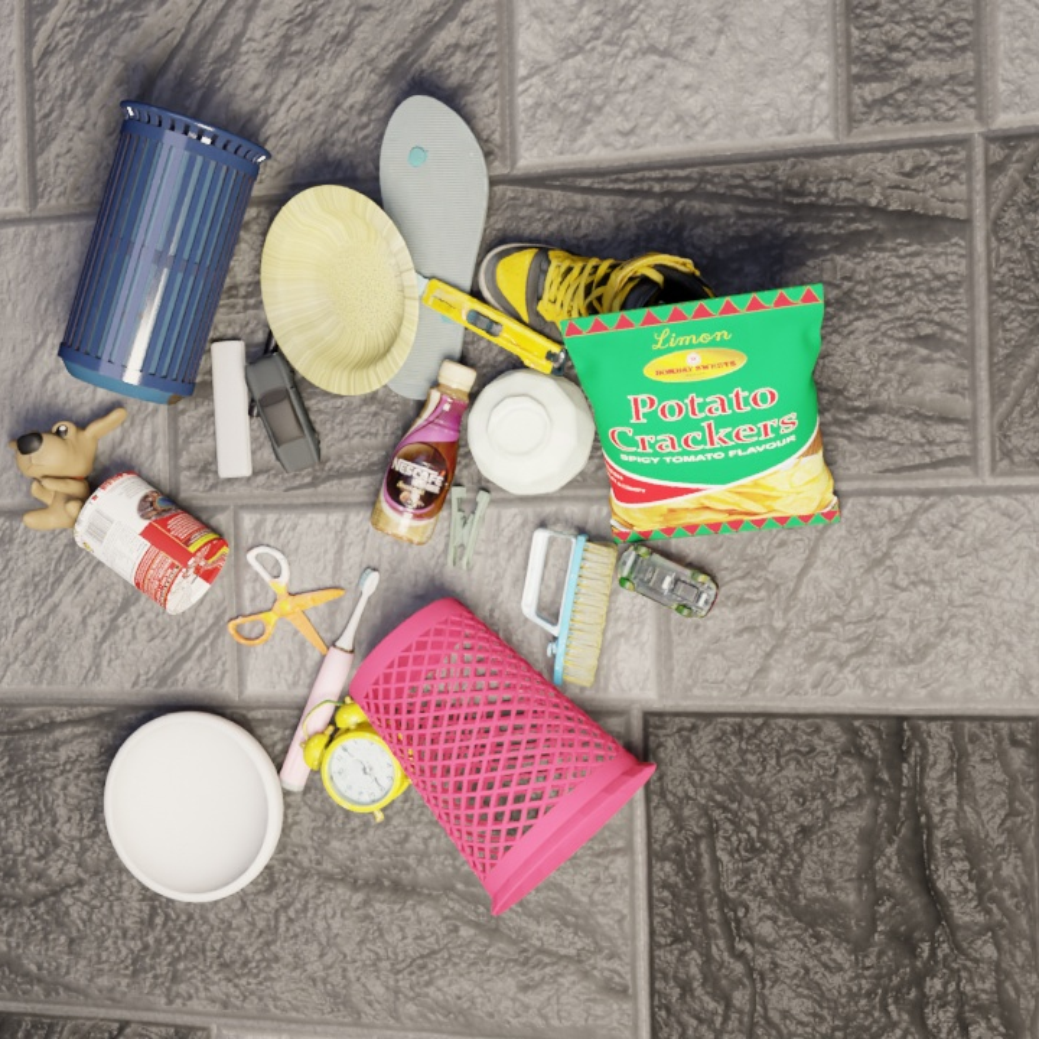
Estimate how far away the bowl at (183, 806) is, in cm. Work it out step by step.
Edge pixels: (194, 710), (194, 902)
Physical size parallel to the image plane ~ 18.2 cm
Apparent size = 902 - 710 = 192 px
Focal length ~ 1320 px
Distance = focal length * physical size / apparent size = 1320 * 18.2 / 192 = 125.1 cm
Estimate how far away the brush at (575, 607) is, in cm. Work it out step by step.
Edge pixels: (581, 533), (555, 683)
Physical size parallel to the image plane ~ 13.5 cm
Apparent size = sqrt((581 - 555)**2 + (683 - 533)**2) = 152 px
Distance = focal length * physical size / apparent size = 1320 * 13.5 / 152 = 117.2 cm
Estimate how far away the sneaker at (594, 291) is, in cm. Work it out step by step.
Edge pixels: (477, 275), (713, 294)
Physical size parallel to the image plane ~ 20.2 cm
Apparent size = sqrt((713 - 477)**2 + (294 - 275)**2) = 237 px
Distance = focal length * physical size / apparent size = 1320 * 20.2 / 237 = 112.5 cm
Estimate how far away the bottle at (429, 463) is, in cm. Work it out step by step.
Edge pixels: (458, 362), (398, 539)
Physical size parallel to the image plane ~ 16.9 cm
Apparent size = sqrt((458 - 398)**2 + (539 - 362)**2) = 187 px
Distance = focal length * physical size / apparent size = 1320 * 16.9 / 187 = 119.3 cm
